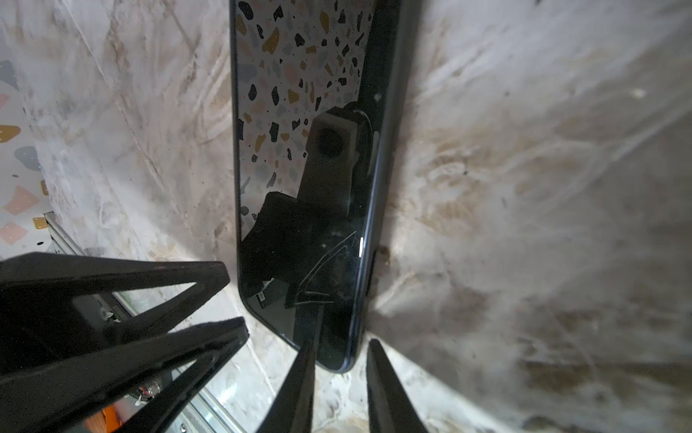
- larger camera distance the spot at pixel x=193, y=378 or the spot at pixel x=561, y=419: the spot at pixel x=193, y=378
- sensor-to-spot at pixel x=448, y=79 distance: 69 millimeters
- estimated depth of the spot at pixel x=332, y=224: 93 millimeters
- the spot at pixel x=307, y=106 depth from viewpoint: 89 millimeters
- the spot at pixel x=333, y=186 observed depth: 90 millimeters
